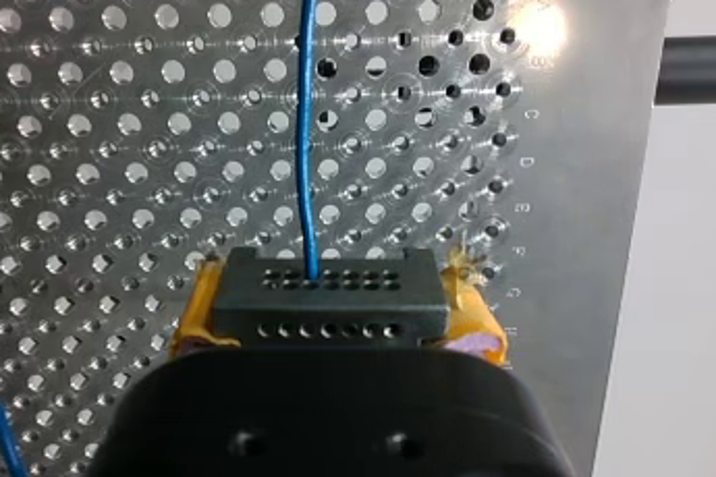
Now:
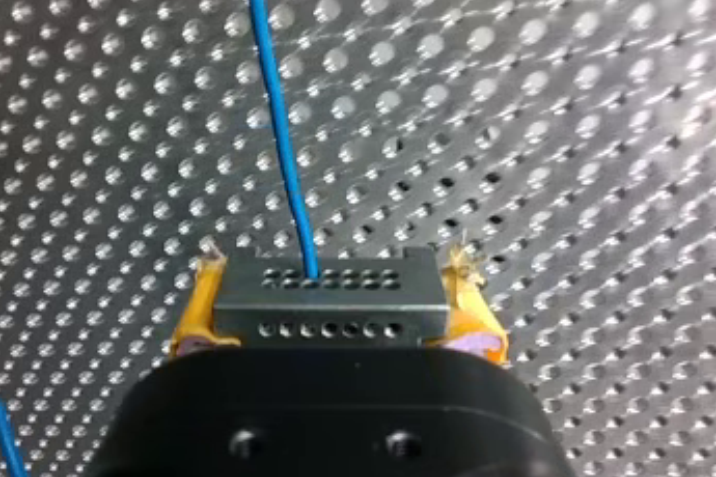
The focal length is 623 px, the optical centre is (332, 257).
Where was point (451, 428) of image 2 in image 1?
on the gripper
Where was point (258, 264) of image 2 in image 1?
on the gripper
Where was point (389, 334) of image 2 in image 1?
moved
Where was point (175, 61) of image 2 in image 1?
out of view
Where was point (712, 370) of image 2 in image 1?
out of view
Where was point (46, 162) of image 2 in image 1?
out of view
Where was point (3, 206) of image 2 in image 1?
out of view
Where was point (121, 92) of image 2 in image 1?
out of view
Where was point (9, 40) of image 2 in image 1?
out of view
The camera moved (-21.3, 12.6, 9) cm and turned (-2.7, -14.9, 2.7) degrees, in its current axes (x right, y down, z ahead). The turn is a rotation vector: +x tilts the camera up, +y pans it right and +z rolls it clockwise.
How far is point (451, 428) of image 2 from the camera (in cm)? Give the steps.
Match in image 1: it moves with the camera, so can't triangulate
Depth: about 7.5 cm
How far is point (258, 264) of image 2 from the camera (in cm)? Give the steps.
Match in image 1: it moves with the camera, so can't triangulate
Depth: about 12.1 cm
